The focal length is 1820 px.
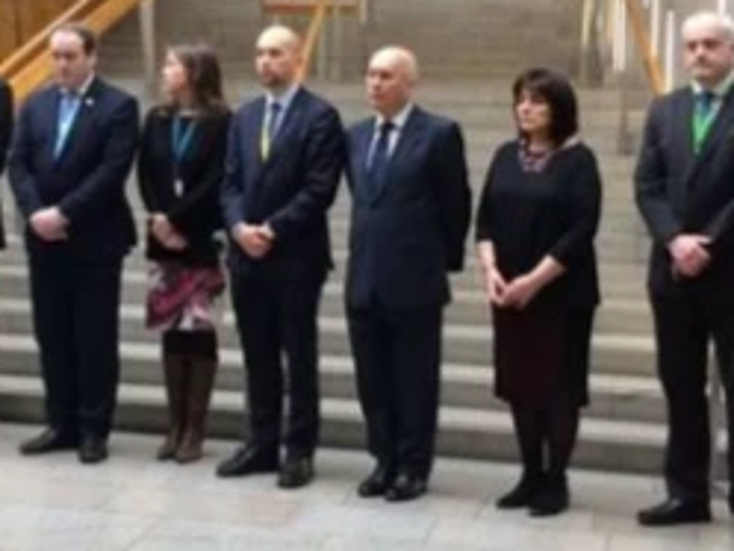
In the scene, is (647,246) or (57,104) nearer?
(57,104)

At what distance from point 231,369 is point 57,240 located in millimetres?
1195

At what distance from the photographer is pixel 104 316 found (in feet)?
22.2

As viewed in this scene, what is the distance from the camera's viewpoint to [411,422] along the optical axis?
6.32 metres

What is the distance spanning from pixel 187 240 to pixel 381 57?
97 centimetres

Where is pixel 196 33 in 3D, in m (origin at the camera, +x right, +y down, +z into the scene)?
(-1.46, -2.08, 15.55)

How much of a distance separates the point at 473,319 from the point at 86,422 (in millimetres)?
2015

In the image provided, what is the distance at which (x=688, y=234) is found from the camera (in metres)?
5.80

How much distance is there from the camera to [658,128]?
5957 millimetres

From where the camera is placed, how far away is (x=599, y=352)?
24.9 feet

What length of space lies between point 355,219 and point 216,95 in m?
0.83

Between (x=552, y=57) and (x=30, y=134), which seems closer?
(x=30, y=134)

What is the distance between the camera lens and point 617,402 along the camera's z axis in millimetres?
7217

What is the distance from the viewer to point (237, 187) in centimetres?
647

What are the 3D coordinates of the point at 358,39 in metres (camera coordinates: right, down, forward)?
(-0.07, -1.84, 14.28)

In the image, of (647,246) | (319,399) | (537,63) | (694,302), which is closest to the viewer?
(694,302)

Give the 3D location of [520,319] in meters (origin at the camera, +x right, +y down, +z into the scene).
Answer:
(0.50, 0.14, 6.07)

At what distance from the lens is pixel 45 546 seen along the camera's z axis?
5416 millimetres

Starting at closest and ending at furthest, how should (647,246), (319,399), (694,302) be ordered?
(694,302) → (319,399) → (647,246)

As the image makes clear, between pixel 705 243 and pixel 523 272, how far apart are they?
2.17 feet

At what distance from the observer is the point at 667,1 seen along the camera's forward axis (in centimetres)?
1117

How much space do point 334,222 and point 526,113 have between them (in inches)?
124

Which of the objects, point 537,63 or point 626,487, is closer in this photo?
point 626,487
